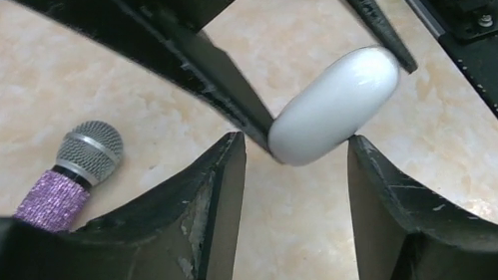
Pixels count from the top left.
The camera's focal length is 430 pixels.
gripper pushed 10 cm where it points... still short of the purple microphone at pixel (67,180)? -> No
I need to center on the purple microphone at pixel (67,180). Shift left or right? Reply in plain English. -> Pretty sure it's left.
